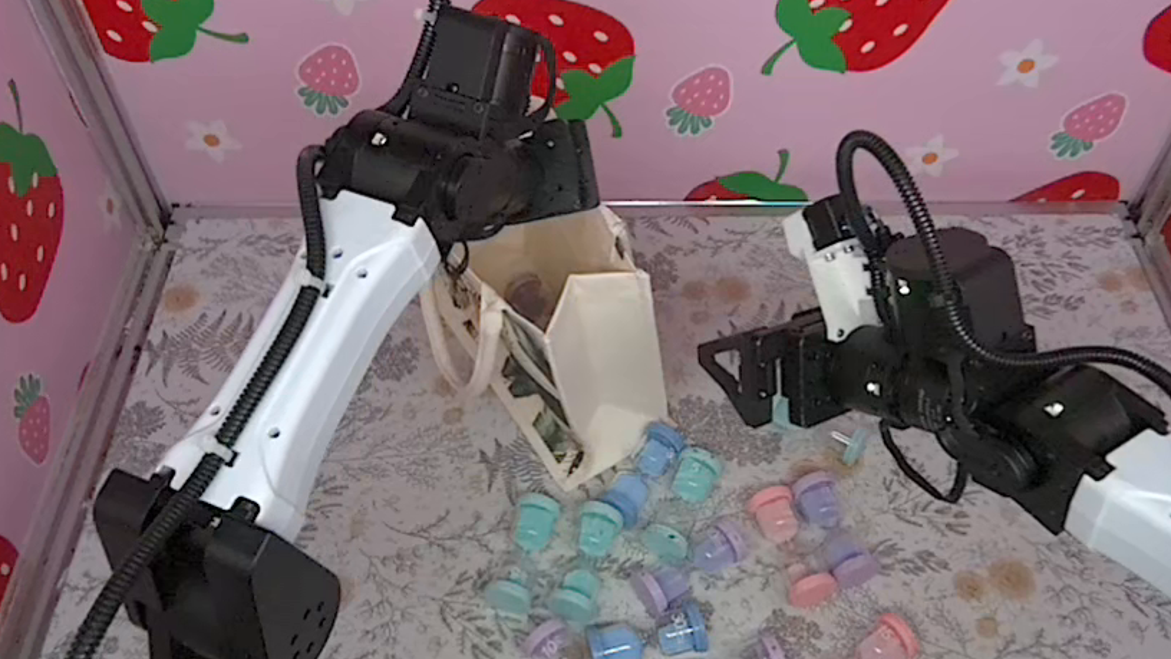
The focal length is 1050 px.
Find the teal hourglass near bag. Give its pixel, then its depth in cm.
(596, 534), 93.8 cm
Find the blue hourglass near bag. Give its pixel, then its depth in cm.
(663, 444), 101.0 cm
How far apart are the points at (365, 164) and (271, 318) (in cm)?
10.0
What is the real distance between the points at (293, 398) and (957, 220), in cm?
93.2
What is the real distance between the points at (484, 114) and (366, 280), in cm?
13.4
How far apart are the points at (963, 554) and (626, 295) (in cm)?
40.6
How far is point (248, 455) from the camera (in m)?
0.501
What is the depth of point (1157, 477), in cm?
51.8
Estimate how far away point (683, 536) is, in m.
0.942
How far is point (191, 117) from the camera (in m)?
1.171
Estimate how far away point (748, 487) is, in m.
1.005
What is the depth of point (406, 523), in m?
0.983
